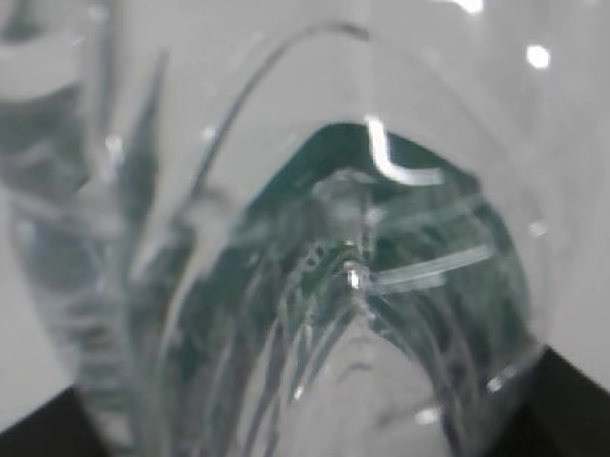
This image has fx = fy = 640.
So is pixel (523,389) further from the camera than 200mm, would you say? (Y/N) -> N
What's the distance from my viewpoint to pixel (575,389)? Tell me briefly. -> Around 83mm.
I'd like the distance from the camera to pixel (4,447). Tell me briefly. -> Close to 73mm.
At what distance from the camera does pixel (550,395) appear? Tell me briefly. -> 81mm from the camera.
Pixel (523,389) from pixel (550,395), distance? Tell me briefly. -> Estimated: 4mm.
